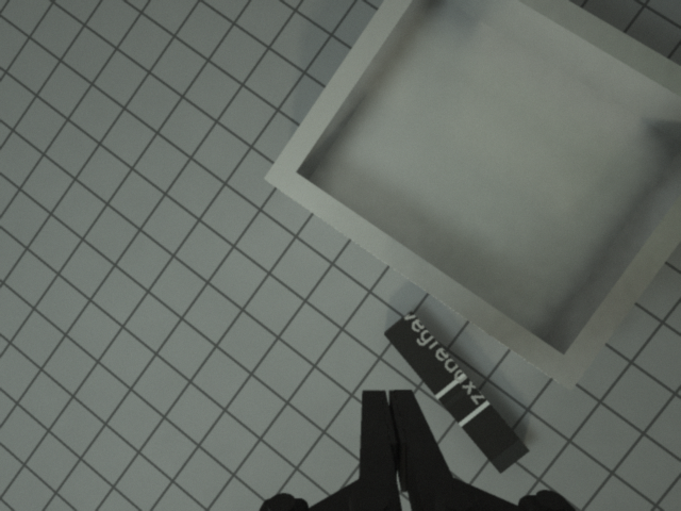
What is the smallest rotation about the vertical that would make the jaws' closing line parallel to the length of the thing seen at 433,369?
51 deg.
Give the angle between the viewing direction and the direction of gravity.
6 deg.
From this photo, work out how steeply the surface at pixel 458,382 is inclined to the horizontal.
0 deg.
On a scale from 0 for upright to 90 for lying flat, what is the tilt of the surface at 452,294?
90 deg.
